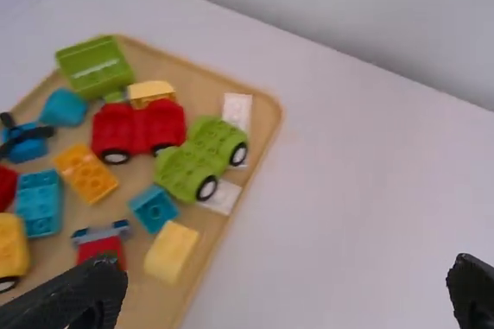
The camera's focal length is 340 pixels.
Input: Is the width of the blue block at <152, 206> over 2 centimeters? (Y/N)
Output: Y
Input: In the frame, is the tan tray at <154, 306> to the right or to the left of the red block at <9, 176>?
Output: right
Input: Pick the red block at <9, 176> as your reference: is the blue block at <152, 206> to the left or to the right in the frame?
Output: right
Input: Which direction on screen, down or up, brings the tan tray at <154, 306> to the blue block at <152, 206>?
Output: up
